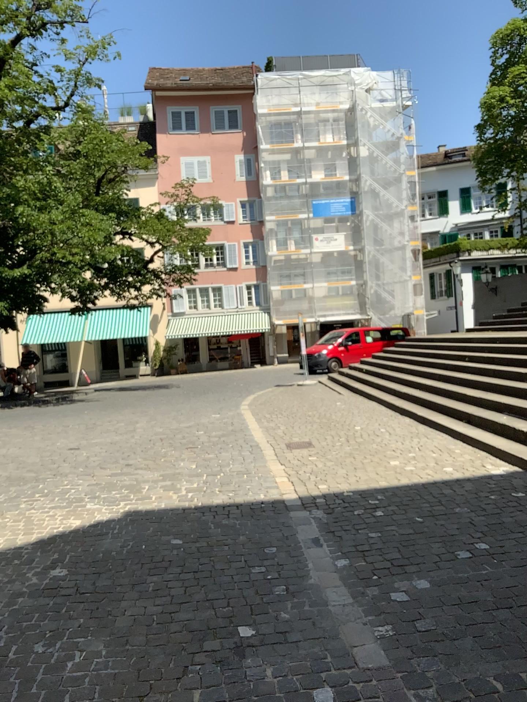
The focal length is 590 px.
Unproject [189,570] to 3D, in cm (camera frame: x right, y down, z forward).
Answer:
(-48, 141, 375)

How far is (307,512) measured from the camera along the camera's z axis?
4758mm

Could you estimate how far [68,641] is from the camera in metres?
2.93

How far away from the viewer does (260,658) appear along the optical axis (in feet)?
8.85

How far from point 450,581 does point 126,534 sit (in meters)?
2.37

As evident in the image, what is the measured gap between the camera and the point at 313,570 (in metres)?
3.64

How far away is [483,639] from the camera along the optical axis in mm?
2711

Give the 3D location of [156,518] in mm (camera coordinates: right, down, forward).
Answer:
(-881, 1381, 4809)

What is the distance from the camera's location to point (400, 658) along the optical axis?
103 inches

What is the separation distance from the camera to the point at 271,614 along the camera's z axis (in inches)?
123

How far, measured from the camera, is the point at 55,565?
3898 millimetres

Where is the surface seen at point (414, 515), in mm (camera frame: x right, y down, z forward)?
(1137, 1264, 4477)

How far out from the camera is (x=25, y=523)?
15.7 feet

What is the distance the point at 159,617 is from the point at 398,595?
1.30m
